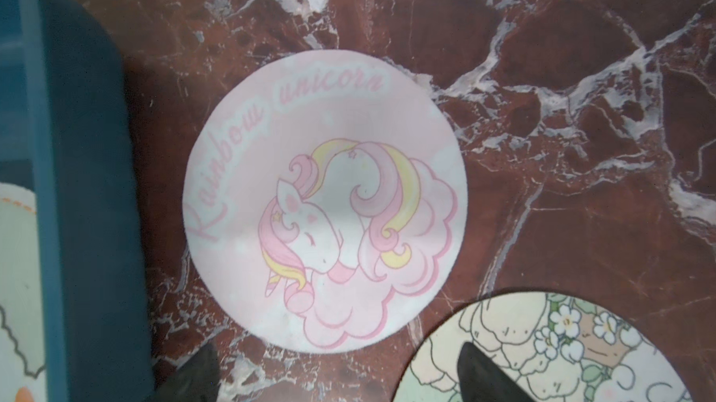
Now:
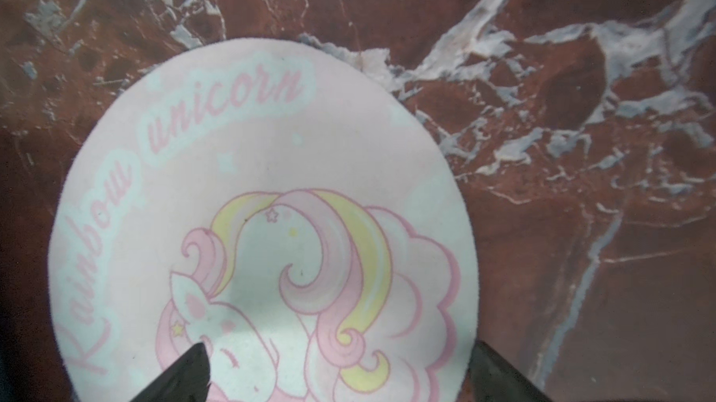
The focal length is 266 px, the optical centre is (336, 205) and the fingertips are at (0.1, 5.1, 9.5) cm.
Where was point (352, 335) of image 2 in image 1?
[391, 232]
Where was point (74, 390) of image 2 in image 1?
[188, 251]
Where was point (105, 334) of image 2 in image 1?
[221, 214]
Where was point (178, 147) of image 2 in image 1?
[298, 103]
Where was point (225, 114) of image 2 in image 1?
[332, 90]
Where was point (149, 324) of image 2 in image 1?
[256, 211]
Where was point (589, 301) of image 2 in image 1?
[523, 229]
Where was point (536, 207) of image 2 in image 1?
[501, 175]
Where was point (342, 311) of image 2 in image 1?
[387, 217]
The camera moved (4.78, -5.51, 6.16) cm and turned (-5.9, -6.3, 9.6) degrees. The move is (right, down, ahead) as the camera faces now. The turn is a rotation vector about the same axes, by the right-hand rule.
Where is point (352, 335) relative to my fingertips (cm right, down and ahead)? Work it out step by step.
In image 1: (391, 232)
Lens distortion: small
Without the rotation = (391, 232) rotated by (5.9, 6.3, -9.6) degrees = (424, 193)
Shift in y = 193 − 335 = -142 px
Pixels from centre = 193 − 205 = -12 px
Depth = (focal length × move down − pixels from centre × move ahead) / shift = (266 × (-5.51) − (-12) × 6.16) / (-142) = (-1465.66 − (-73.92)) / (-142) = -1391.74 / (-142) = 9.8 cm
Right of the camera ≈ 0.6 cm
Down from the camera ≈ 4.5 cm
From the fingertips = (right, down, depth) − fingertips = (0.6, 4.5, 9.8) − (0.1, 5.1, 9.5) = (0.5, -0.6, 0.3) cm
Would closing now pinch that exact spot? maybe
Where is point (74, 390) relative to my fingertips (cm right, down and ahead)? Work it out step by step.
In image 1: (188, 251)
Lens distortion: small
Without the rotation = (188, 251) rotated by (5.9, 6.3, -9.6) degrees = (233, 242)
Shift in x = 233 − 74 = 159 px
Pixels from centre = 233 − 336 = -103 px
Depth = (focal length × move right − pixels from centre × move ahead) / shift = (266 × 4.78 − (-103) × 6.16) / 159 = (1271.48 − (-634.48)) / 159 = 1905.96 / 159 = 12.0 cm
Right of the camera ≈ -11.8 cm
Down from the camera ≈ 7.9 cm
From the fingertips = (right, down, depth) − fingertips = (-11.8, 7.9, 12.0) − (0.1, 5.1, 9.5) = (-11.9, 2.8, 2.5) cm
Would closing now pinch that exact spot? no
